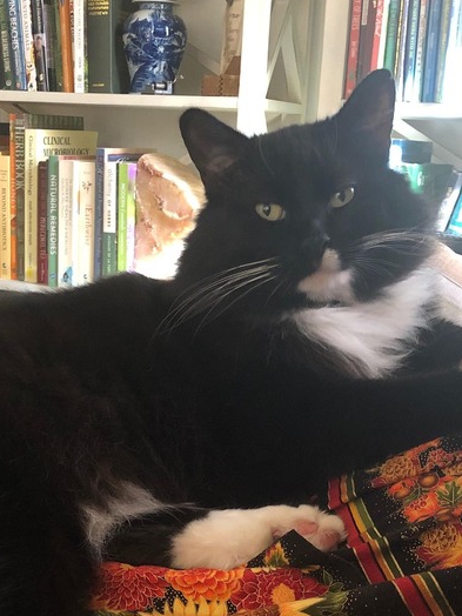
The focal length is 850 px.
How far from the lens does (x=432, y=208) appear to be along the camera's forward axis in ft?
4.48

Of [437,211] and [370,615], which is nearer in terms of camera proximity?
[370,615]

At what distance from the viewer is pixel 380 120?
4.41 feet

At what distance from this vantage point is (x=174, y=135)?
2820 mm

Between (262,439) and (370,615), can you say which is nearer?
(370,615)

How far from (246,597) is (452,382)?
389 mm

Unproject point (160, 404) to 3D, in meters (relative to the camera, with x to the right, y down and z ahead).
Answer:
(-0.09, 0.13, 1.09)

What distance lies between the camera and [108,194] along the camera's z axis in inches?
94.8

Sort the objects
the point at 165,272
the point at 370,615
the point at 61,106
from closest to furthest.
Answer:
the point at 370,615 → the point at 165,272 → the point at 61,106

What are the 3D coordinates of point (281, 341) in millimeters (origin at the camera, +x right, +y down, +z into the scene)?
(68, 47, 1169)

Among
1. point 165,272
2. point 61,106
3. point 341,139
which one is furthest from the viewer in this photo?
point 61,106

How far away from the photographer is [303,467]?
100 cm

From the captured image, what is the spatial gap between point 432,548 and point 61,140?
199 cm

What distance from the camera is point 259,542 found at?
36.7 inches

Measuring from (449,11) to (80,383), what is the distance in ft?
4.66

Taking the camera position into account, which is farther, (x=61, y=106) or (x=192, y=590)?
(x=61, y=106)

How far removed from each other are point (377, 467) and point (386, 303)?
35 centimetres

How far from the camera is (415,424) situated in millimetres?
979

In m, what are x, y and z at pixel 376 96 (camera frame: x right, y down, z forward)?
(0.21, -0.30, 1.31)

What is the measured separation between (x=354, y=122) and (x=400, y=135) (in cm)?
106

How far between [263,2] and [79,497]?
1560mm

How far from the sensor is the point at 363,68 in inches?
83.2

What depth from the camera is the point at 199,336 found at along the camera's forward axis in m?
1.17
